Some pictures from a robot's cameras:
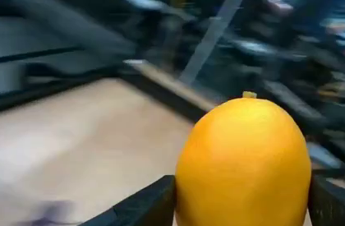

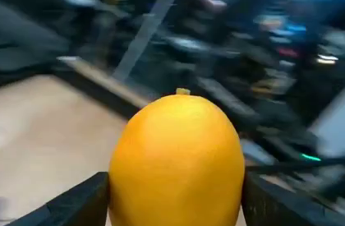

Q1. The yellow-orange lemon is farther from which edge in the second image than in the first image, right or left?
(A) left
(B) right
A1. (B)

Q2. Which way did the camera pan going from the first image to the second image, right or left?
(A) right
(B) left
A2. (A)

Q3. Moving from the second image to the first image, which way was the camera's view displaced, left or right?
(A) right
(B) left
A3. (B)

